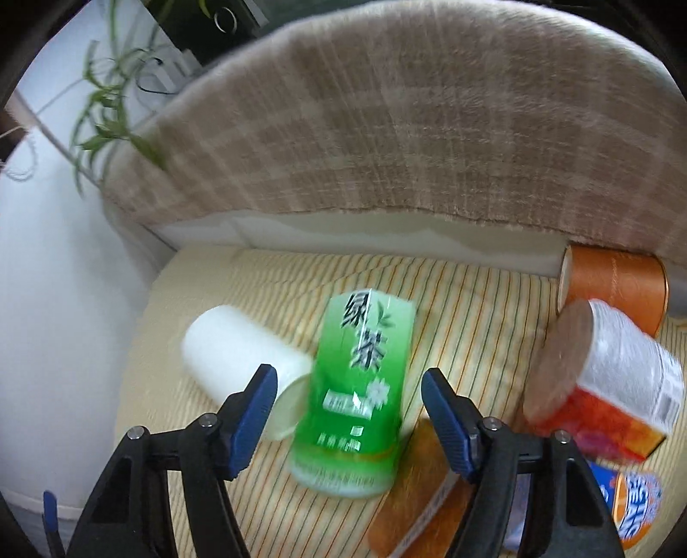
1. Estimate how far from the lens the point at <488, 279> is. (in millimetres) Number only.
198
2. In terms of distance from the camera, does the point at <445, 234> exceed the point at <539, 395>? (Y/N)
Y
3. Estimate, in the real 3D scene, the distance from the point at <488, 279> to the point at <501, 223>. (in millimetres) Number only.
63
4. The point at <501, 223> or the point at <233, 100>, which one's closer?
point at <233, 100>
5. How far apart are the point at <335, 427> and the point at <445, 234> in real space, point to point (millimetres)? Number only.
160
